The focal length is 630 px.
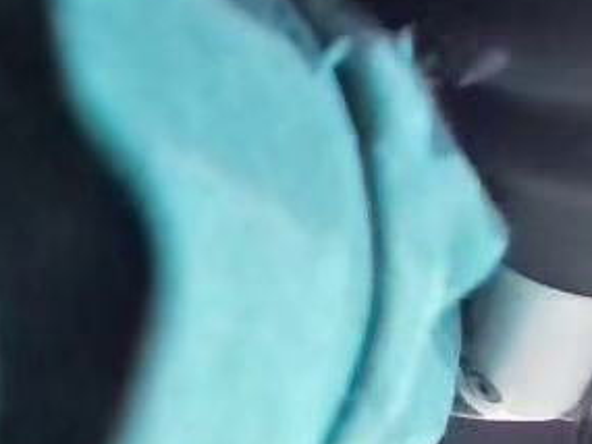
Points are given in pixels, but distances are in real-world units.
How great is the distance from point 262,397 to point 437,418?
0.052 meters

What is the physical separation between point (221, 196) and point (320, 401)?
2.7 centimetres

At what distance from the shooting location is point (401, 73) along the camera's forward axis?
0.212 ft

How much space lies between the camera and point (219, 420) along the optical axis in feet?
0.188

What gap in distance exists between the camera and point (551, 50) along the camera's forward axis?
64 mm

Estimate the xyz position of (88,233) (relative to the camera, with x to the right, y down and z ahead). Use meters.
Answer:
(-0.016, 0.001, 0.047)

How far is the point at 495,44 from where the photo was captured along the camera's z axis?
0.225 ft

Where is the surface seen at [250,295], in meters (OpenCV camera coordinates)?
(-0.004, 0.006, 0.054)

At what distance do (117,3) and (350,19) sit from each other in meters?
0.027

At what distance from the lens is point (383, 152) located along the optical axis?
65 millimetres

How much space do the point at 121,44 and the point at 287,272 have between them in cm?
2.5

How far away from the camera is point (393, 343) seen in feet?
0.235

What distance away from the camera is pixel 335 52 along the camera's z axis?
6.1 centimetres

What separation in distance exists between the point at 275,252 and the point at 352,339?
1.7cm

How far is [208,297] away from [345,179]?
2.0 cm

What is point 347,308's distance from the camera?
66 millimetres

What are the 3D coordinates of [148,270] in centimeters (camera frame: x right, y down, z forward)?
(-1.1, 0.4, 4.5)

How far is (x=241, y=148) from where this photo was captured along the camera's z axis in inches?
2.05
